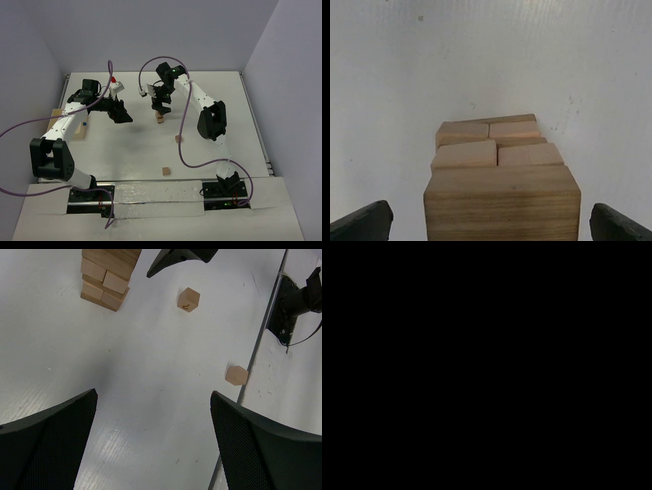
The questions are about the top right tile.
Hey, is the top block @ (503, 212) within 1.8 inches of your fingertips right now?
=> Yes
